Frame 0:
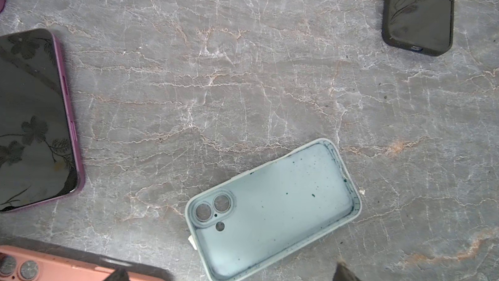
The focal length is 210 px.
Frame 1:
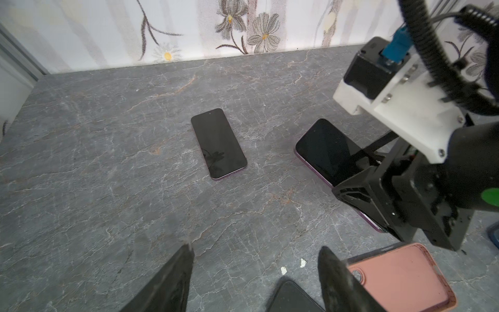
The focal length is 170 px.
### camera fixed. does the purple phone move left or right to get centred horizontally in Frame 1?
left

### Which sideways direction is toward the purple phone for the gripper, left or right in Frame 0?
left

